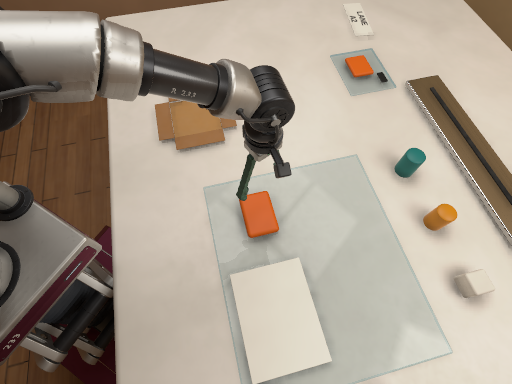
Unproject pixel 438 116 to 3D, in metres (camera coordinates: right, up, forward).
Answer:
(0.620, 0.256, 0.998)

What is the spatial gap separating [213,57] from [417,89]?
0.77 m

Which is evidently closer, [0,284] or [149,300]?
[0,284]

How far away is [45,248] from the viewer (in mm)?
633

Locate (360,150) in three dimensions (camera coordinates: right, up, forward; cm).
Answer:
(34.1, 13.5, 96.0)

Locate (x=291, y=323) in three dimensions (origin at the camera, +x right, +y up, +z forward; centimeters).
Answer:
(8.6, -32.0, 71.5)

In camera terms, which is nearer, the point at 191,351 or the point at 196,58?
the point at 191,351

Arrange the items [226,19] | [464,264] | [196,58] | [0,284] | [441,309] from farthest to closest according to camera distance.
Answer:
[226,19] > [196,58] > [464,264] > [441,309] > [0,284]

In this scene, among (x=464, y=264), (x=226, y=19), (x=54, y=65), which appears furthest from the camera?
(x=226, y=19)

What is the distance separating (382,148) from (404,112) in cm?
18.8

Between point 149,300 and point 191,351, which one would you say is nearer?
point 191,351

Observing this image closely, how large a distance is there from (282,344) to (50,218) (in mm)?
607

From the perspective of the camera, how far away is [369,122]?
1.01 metres

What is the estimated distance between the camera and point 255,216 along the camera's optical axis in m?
0.82

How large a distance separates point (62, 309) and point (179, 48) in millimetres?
1003

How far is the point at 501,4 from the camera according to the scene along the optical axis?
1.48 m

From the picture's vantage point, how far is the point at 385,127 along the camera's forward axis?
1003mm

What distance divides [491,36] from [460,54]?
7.83 inches

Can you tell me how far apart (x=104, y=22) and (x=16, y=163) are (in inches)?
78.98

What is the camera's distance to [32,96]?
28.4 cm

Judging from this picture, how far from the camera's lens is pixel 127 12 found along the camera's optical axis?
2006 mm

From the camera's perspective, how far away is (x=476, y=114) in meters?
1.03

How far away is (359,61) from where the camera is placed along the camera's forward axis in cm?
111.5
